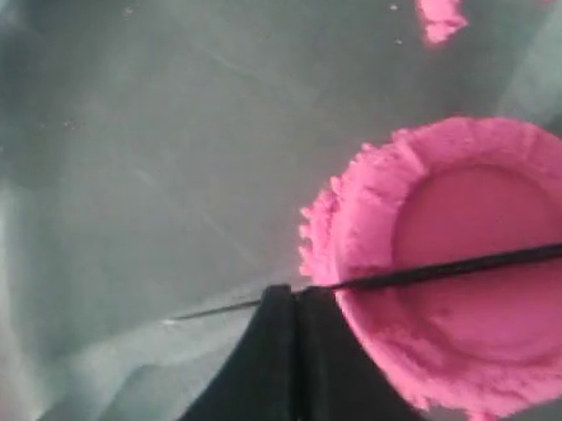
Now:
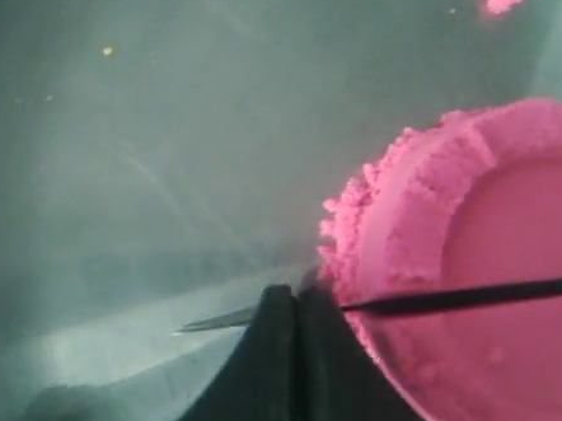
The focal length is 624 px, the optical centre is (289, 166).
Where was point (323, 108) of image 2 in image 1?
[291, 128]
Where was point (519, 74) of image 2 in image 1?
[456, 93]
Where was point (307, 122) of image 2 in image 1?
[277, 141]
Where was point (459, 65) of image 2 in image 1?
[406, 88]
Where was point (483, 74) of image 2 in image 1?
[426, 95]
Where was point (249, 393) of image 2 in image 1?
on the gripper
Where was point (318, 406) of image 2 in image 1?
on the gripper
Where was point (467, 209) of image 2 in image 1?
[409, 203]
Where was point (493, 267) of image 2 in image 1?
[434, 251]
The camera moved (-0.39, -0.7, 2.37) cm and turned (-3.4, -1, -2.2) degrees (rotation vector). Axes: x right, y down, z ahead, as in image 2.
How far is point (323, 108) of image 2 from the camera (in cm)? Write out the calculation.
Same point in image 1: (291, 128)
Lens distortion: small
With the camera's turn undone = (291, 128) rotated by (3.4, 1, 2.2) degrees = (304, 91)
Parallax in x = 304 − 323 = -19 px
Pixels from centre = 304 − 289 = 15 px
Depth = (focal length × move right − pixels from centre × move ahead) / parallax = (624 × (-0.39) − 15 × 2.37) / (-19) = (-243.36 − 35.55) / (-19) = -278.91 / (-19) = 14.7 cm
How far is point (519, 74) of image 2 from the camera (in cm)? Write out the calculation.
Same point in image 1: (456, 93)
Lens distortion: small
With the camera's turn undone = (456, 93) rotated by (3.4, 1, 2.2) degrees = (473, 62)
Parallax in x = 473 − 519 = -46 px
Pixels from centre = 473 − 289 = 184 px
Depth = (focal length × move right − pixels from centre × move ahead) / parallax = (624 × (-0.39) − 184 × 2.37) / (-46) = (-243.36 − 436.08) / (-46) = -679.44 / (-46) = 14.8 cm
